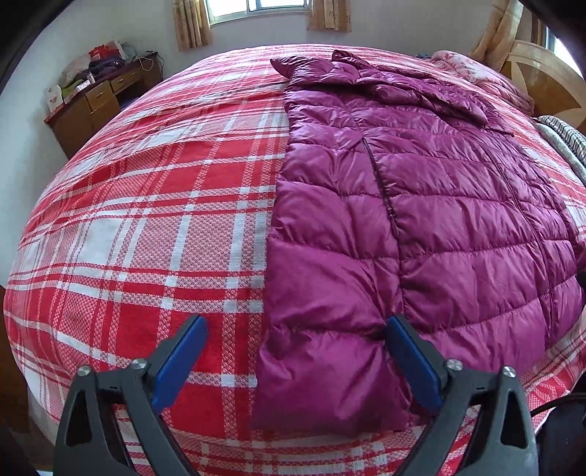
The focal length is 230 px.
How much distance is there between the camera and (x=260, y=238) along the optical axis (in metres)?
0.138

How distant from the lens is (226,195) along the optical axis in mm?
157

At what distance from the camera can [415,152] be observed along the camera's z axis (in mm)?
165

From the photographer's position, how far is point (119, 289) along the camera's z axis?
11.5cm

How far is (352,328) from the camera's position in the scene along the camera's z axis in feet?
0.328

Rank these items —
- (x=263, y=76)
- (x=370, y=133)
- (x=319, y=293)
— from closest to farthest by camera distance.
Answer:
(x=319, y=293)
(x=370, y=133)
(x=263, y=76)

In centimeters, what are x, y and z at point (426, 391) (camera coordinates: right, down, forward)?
(4.9, 5.2, 6.1)

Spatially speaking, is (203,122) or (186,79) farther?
(186,79)

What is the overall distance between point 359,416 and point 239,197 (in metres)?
0.152

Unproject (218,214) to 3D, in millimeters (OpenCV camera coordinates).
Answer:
(-53, -26, 147)

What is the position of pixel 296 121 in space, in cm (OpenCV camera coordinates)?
(0.1, -13.0, 19.7)

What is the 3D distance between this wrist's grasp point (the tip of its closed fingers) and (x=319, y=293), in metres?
0.030

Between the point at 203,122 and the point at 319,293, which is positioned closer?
the point at 319,293

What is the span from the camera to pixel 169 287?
4.68 inches

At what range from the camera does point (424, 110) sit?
0.217 m

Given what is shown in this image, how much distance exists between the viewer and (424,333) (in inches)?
3.94

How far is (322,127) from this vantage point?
0.182 metres

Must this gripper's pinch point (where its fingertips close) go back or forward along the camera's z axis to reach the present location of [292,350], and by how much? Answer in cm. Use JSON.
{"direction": "back", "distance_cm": 3.9}

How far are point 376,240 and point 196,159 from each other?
169 millimetres

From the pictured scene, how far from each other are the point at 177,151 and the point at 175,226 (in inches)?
4.16

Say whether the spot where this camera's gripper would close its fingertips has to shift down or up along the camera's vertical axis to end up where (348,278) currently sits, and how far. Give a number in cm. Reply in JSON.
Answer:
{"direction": "up", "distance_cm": 2.1}

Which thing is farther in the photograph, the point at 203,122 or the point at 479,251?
the point at 203,122

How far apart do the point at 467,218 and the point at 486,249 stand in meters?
0.027

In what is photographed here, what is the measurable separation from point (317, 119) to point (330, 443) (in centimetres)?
25.9

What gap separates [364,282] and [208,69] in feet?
2.732

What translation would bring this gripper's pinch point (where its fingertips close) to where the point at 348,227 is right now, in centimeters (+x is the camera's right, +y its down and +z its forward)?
(3.2, -4.9, 0.2)

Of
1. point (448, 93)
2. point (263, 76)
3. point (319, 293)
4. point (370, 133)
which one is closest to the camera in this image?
point (319, 293)
